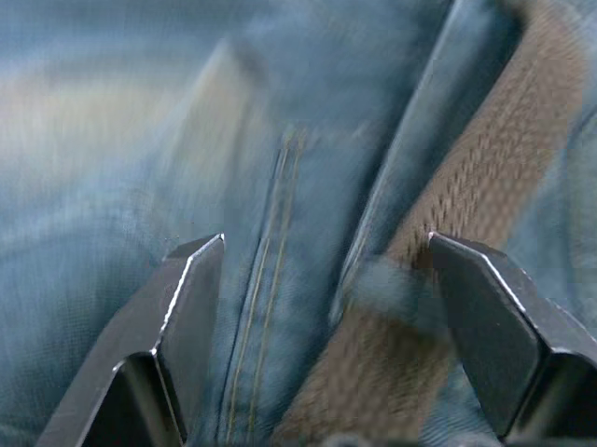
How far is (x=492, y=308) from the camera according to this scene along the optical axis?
0.228 feet

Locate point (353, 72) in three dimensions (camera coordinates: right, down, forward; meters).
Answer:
(0.028, -0.070, 0.176)

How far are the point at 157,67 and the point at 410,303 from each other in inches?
6.23

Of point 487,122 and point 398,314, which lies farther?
point 487,122

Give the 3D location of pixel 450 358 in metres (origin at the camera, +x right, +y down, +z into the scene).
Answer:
(0.039, 0.035, 0.094)

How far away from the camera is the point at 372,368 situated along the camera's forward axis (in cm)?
8.7

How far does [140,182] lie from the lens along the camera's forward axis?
0.438 ft

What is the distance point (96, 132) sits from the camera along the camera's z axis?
0.15 m

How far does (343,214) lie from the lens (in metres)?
0.13

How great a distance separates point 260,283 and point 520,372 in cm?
7.5

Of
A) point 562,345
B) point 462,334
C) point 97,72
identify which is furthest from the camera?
point 97,72

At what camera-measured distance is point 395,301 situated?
9.3 cm

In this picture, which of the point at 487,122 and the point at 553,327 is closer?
the point at 553,327

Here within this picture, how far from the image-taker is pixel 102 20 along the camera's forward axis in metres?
0.20

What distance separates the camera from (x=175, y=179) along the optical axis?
0.448 ft

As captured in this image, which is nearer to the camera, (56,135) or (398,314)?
(398,314)

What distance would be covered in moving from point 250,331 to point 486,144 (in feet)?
0.31

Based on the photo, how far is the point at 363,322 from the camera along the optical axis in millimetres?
91

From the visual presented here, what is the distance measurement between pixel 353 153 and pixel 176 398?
0.356ft

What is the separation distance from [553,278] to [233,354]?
0.350 feet

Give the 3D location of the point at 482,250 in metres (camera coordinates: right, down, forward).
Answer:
(0.041, 0.007, 0.080)

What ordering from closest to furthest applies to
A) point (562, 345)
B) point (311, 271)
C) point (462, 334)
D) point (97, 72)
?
point (562, 345)
point (462, 334)
point (311, 271)
point (97, 72)

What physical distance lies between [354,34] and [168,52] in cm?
9.5
